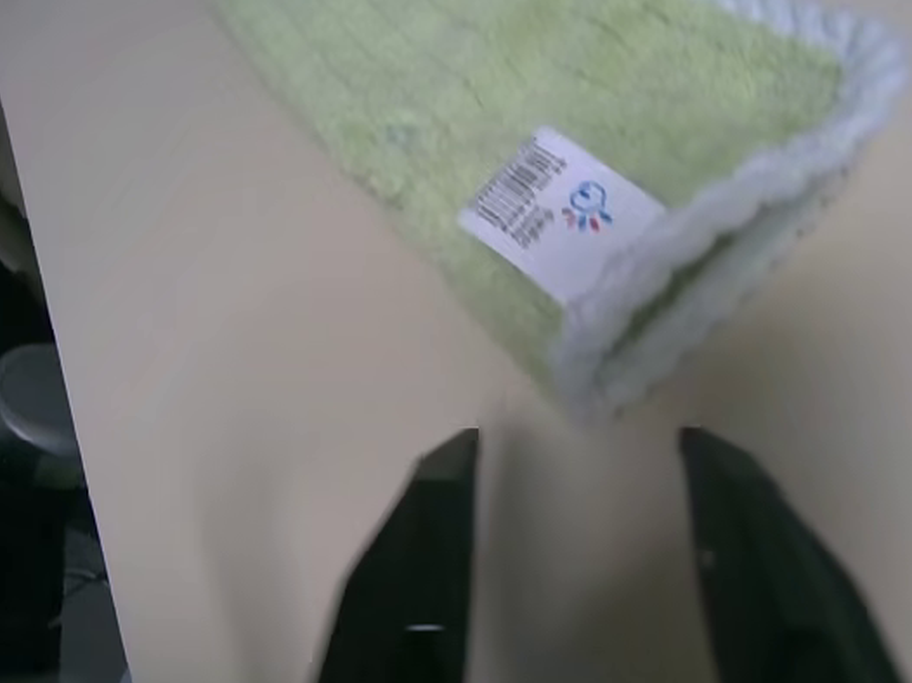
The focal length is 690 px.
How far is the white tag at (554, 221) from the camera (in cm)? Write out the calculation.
Real span ≈ 3.3 cm
Endpoints: (519, 267), (601, 162)
Span in the image = sqrt((601 - 519)^2 + (267 - 162)^2) = 133 px
Distance = focal length * real span / span in the image = 690 * 3.3 / 133 = 17.1 cm
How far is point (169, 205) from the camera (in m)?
0.240
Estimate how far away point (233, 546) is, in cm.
18.9
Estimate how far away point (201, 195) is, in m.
0.236
